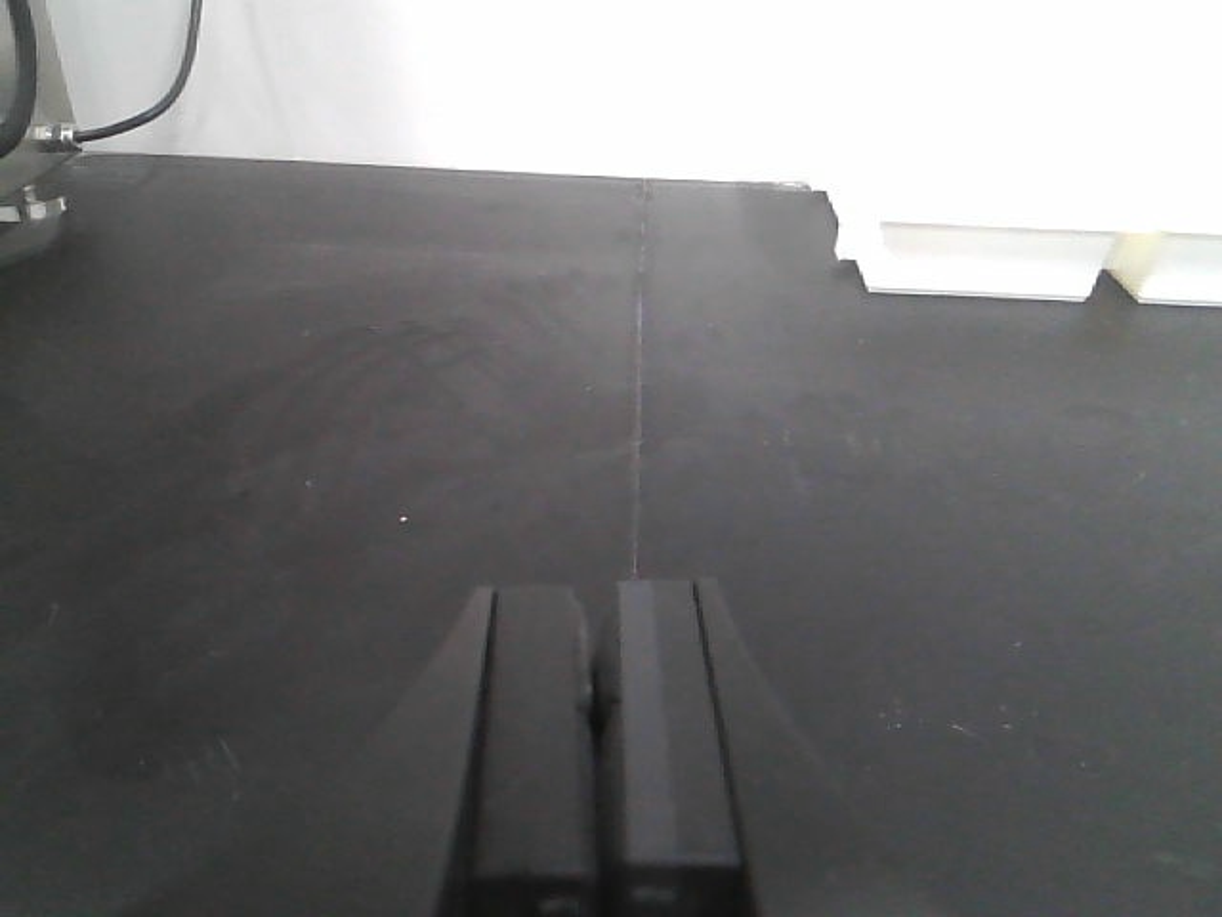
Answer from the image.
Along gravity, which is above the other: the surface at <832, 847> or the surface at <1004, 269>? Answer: The surface at <832, 847> is higher.
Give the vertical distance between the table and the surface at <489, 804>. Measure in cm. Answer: It's 16.8 cm up.
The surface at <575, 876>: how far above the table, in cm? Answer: It's 17.1 cm up.
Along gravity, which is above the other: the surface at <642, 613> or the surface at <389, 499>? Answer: It's the surface at <642, 613>.
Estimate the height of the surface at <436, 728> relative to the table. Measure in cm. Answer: Its height is 16.9 cm.
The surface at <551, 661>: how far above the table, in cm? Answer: It's 16.4 cm up.
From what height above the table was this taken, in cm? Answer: The camera is at 23.9 cm.
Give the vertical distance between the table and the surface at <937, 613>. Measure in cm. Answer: It's 0.0 cm up.
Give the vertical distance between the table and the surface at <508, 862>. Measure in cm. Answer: It's 17.0 cm up.
